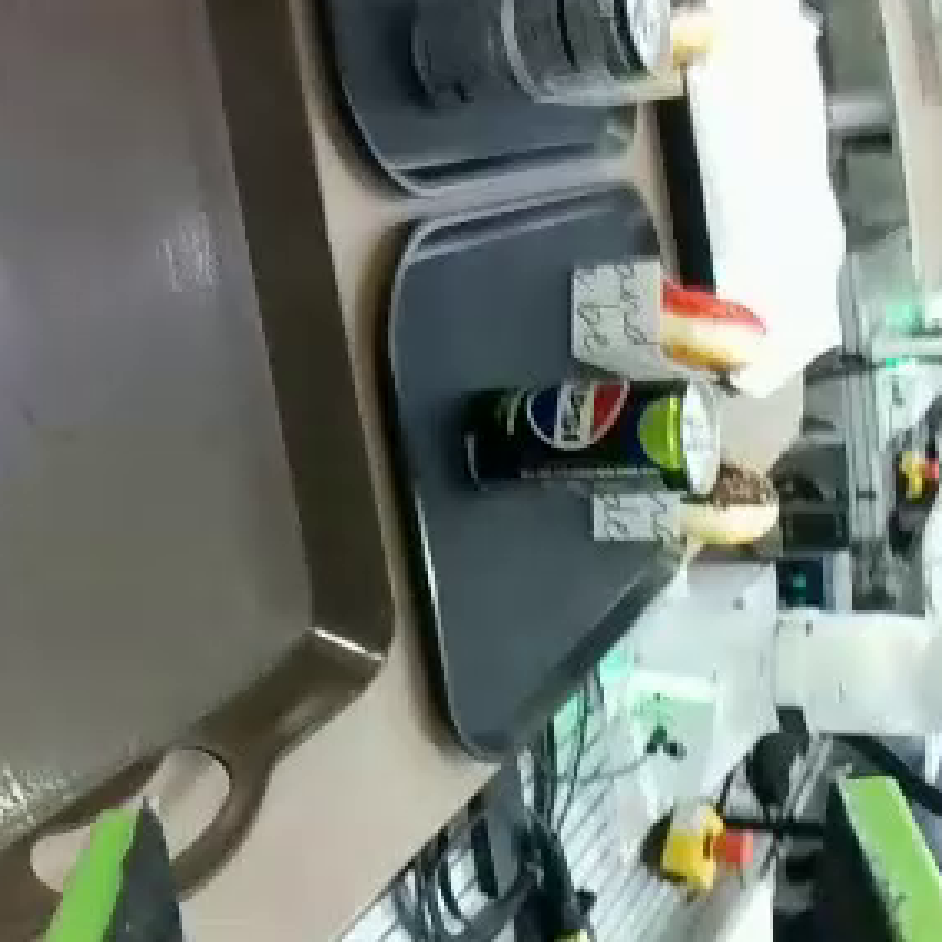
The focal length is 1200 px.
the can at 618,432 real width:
45 mm.
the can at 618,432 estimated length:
119 mm.
